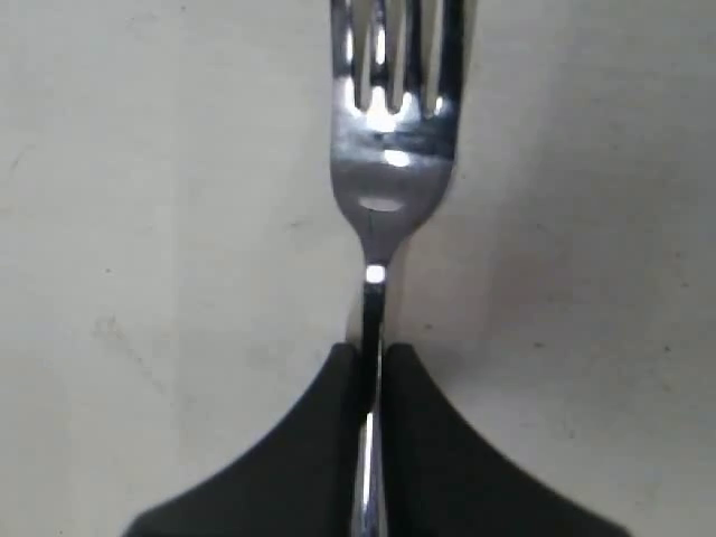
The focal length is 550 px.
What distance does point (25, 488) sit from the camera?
0.170m

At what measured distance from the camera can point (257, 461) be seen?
73mm

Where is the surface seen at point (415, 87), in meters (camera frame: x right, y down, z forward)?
(0.011, -0.030, 0.103)

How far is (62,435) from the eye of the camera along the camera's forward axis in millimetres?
159

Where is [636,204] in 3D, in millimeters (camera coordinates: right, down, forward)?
(51, -8, 101)

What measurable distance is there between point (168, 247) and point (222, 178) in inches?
0.91

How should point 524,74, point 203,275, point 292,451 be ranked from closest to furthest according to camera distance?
point 292,451, point 524,74, point 203,275

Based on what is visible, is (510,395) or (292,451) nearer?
(292,451)

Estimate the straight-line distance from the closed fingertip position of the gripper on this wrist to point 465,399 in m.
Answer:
0.022

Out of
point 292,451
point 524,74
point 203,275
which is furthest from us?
point 203,275

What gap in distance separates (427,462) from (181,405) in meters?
0.090

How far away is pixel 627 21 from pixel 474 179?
0.036 m

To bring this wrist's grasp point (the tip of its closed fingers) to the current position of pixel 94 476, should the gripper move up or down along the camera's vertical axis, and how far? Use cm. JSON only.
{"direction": "down", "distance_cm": 3.2}

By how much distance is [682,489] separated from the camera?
11.4 cm

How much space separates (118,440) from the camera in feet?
0.502

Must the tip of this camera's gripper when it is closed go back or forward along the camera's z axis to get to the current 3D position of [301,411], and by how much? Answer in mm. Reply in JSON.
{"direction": "back", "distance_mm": 32}

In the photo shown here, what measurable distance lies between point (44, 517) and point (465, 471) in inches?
6.28

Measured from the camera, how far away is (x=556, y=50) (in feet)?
0.320

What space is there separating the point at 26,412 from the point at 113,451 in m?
0.029

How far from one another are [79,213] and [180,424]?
0.060 metres

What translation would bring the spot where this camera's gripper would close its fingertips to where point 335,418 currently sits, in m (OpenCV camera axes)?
(-0.005, -0.007, -0.034)

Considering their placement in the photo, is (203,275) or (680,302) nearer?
(680,302)

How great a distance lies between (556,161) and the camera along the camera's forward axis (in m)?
0.103

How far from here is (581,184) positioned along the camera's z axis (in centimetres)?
10.3

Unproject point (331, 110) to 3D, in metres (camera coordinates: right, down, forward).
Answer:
(-0.005, -0.027, 0.111)

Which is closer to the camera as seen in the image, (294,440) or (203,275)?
(294,440)

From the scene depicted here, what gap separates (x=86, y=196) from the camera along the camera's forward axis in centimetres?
13.3
